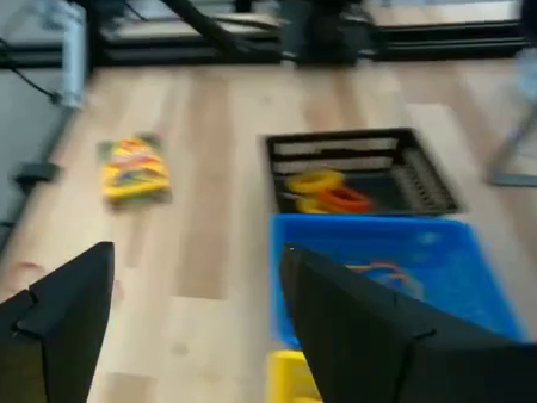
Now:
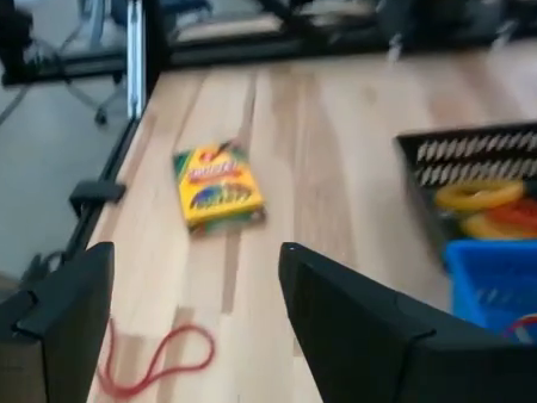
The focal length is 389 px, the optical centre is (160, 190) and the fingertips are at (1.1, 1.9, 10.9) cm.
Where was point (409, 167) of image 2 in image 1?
[270, 160]
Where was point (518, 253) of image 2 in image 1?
[327, 223]
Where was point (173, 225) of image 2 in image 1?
[98, 200]
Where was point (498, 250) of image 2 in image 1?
[311, 221]
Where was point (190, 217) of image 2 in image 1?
[112, 194]
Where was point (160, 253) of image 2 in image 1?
[86, 222]
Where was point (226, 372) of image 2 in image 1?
[130, 311]
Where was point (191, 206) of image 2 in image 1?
[114, 185]
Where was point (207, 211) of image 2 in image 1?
[126, 189]
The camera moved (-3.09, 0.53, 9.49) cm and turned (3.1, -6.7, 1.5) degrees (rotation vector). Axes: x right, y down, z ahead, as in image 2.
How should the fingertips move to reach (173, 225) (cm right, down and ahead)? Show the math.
In image 1: (98, 200)
Lens distortion: small
Corrected for the turn = (98, 200) rotated by (-3.1, 6.7, -1.5) degrees = (144, 222)
Parallax in x = 144 - 173 = -29 px
Pixels from centre = 144 - 160 = -16 px
Depth = (focal length * move right - pixels from centre * move ahead) / parallax = (389 * (-3.09) - (-16) * 9.49) / (-29) = (-1202.01 - (-151.84)) / (-29) = -1050.17 / (-29) = 36.2 cm
Right of the camera = (x - centre x) * depth / focal length = (173 - 160) * 36.2 / 389 = 1.2 cm
Down from the camera = (y - centre y) * depth / focal length = (225 - 190) * 36.2 / 389 = 3.3 cm
Offset = (right, down, depth) - fingertips = (1.2, 3.3, 36.2) - (1.1, 1.9, 10.9) = (0.1, 1.4, 25.3) cm
Would the fingertips close on that exact spot? no
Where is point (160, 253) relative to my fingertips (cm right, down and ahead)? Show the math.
In image 1: (86, 222)
Lens distortion: small
Corrected for the turn = (86, 222) rotated by (-3.1, 6.7, -1.5) degrees = (133, 244)
Parallax in x = 133 - 160 = -27 px
Pixels from centre = 133 - 160 = -27 px
Depth = (focal length * move right - pixels from centre * move ahead) / parallax = (389 * (-3.09) - (-27) * 9.49) / (-27) = (-1202.01 - (-256.23)) / (-27) = -945.78 / (-27) = 35.0 cm
Right of the camera = (x - centre x) * depth / focal length = (160 - 160) * 35.0 / 389 = 0.0 cm
Down from the camera = (y - centre y) * depth / focal length = (253 - 190) * 35.0 / 389 = 5.7 cm
Offset = (right, down, depth) - fingertips = (0.0, 5.7, 35.0) - (1.1, 1.9, 10.9) = (-1.1, 3.8, 24.1) cm
Would the fingertips close on that exact spot? no
